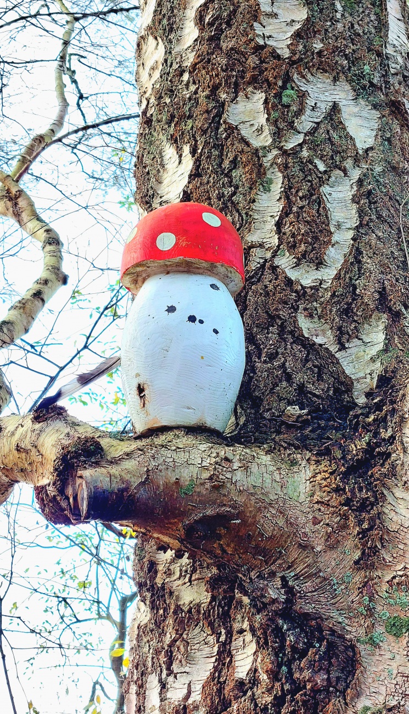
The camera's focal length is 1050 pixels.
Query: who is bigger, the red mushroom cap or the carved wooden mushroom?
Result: carved wooden mushroom
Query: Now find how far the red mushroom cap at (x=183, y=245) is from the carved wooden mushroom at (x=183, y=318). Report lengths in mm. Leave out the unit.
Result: 87
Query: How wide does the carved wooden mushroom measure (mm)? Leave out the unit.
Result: 125
